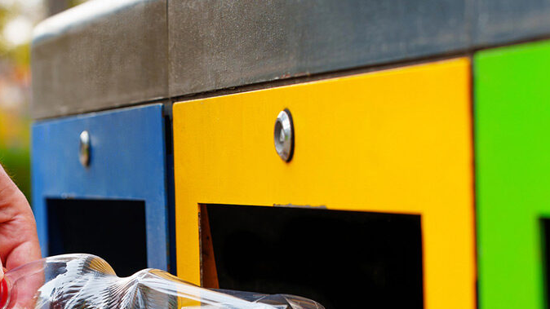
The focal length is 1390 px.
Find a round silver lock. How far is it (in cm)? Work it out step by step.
Position in the image: (284, 135)
Endpoints: (284, 109), (285, 161)
Span in pixels = √((285 - 284)² + (161 - 109)²) = 52 px
Actual span ≈ 2.7 cm
Depth = focal length · actual span / span in pixels = 1390 · 2.7 / 52 = 72.2 cm
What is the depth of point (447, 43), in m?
0.630
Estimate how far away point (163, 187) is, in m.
0.838
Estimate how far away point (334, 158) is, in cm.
68.8
